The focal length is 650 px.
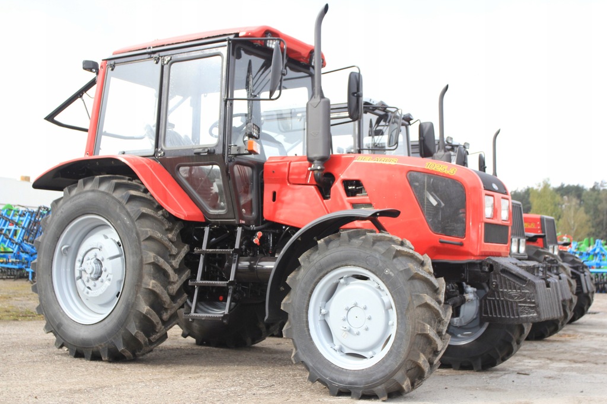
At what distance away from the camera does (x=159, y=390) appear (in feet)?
14.7

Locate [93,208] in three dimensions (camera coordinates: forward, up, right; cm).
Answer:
(585, -6, -189)

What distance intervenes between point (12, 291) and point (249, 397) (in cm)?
975

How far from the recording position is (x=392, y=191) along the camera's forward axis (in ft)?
16.6

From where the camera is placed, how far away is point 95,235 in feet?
19.7

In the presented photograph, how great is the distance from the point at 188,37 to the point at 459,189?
2.85m

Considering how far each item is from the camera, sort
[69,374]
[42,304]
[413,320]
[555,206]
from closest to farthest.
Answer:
[413,320], [69,374], [42,304], [555,206]

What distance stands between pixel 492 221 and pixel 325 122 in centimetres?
164

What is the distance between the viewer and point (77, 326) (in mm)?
5773

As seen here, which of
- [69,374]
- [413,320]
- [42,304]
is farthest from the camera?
[42,304]

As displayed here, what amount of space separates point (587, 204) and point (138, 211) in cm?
7091

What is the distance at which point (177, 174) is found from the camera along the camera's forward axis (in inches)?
232

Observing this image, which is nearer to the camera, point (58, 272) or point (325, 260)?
point (325, 260)

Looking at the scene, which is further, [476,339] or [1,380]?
[476,339]

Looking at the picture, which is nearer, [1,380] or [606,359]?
[1,380]

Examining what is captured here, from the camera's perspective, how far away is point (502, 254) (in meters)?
5.51

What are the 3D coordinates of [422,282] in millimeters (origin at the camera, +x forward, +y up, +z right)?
(4258, -527, 784)

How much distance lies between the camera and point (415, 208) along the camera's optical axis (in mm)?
5039

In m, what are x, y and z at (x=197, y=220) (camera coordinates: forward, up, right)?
(5.69, -0.16, -0.93)

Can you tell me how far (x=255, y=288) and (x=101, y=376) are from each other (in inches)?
60.1

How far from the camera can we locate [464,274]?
527 centimetres

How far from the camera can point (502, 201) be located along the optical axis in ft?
18.5

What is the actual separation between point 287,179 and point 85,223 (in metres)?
1.98
